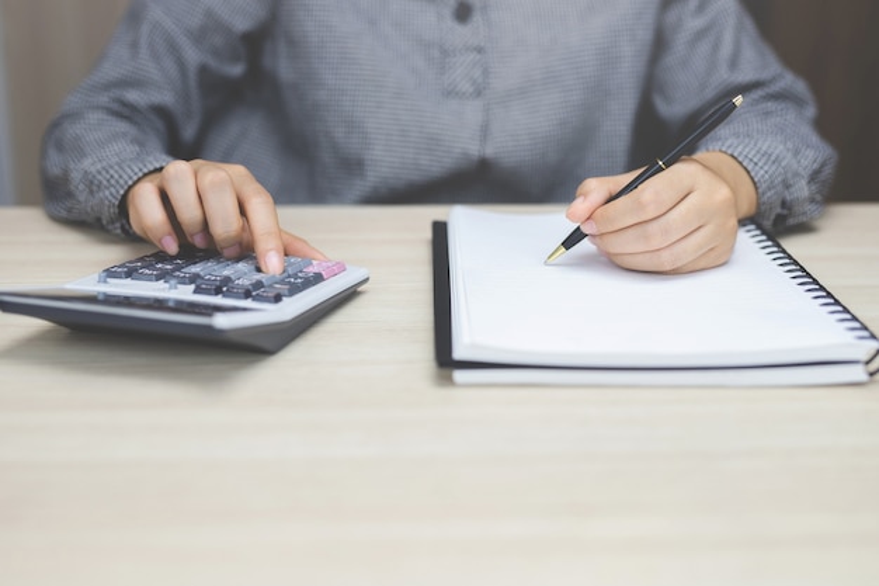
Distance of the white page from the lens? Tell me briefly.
Roughly 618 millimetres.
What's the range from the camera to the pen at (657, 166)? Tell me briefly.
Roughly 681 millimetres from the viewpoint.
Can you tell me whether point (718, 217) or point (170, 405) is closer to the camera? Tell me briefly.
Should be point (170, 405).
